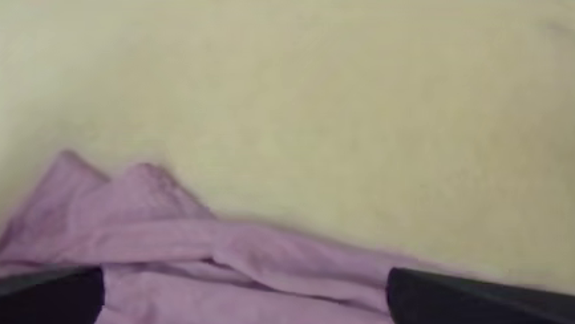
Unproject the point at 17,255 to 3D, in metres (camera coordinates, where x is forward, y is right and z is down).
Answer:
(0.306, -0.209, 0.074)

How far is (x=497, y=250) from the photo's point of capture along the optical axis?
0.885 feet

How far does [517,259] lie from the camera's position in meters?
0.266

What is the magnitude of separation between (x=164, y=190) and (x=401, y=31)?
0.697 ft

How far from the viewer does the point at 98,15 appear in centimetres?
38.1

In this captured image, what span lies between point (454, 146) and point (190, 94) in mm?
195

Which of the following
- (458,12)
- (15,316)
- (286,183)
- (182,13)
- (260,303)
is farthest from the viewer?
(182,13)

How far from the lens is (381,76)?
0.322 metres

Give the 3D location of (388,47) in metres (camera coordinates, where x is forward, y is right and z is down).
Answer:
(0.330, 0.076, -0.086)

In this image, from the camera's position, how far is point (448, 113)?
0.306 m

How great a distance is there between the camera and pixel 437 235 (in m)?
0.279

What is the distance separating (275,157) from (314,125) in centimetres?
3.5

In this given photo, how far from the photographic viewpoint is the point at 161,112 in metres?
0.335

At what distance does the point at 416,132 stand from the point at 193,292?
18.3 centimetres

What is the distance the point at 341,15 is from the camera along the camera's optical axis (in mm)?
345

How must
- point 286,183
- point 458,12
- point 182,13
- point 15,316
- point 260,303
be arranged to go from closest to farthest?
point 15,316, point 260,303, point 286,183, point 458,12, point 182,13

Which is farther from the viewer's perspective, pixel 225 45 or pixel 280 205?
pixel 225 45

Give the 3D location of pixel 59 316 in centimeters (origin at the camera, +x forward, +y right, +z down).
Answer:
(7.9, -4.5, 3.1)

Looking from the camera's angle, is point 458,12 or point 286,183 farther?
point 458,12

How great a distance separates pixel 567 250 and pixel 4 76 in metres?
0.496

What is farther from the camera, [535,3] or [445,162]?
[535,3]

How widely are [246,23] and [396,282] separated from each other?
0.292 metres

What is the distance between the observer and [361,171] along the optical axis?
300 millimetres
